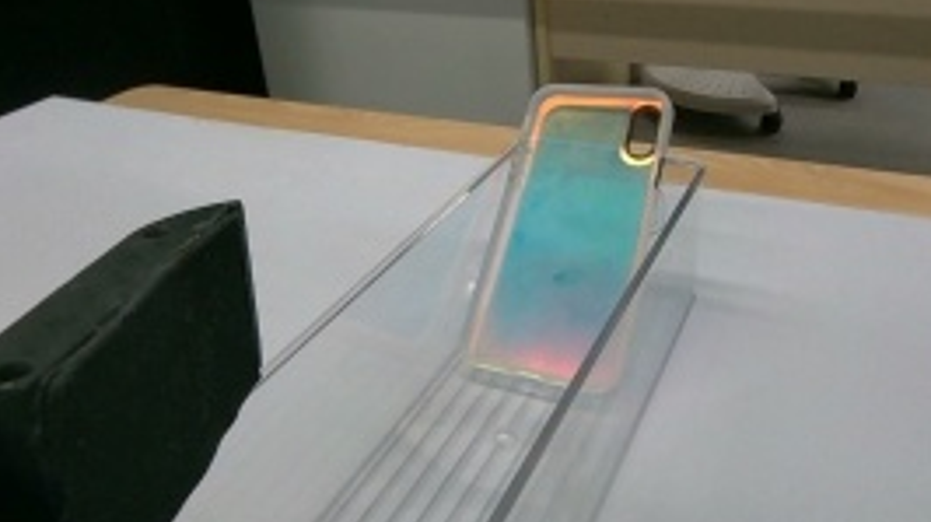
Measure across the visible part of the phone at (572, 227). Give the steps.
Real size ≈ 14.3 cm
Edges: (531, 376), (611, 89)
Size in pixels = √((611 - 531)² + (376 - 89)²) = 298 px
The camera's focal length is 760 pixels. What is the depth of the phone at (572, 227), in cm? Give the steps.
Depth = focal length × real size / size in pixels = 760 × 14.3 / 298 = 36.5 cm
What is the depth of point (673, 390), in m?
0.32
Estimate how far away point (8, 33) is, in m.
1.38
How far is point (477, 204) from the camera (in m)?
0.35
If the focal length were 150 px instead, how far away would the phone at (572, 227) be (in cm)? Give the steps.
Depth = focal length × real size / size in pixels = 150 × 14.3 / 298 = 7.2 cm
